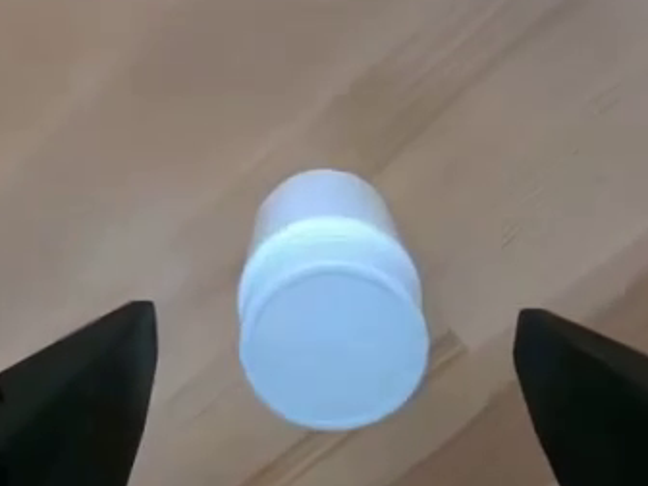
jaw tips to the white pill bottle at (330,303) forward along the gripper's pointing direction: 0.3 in.
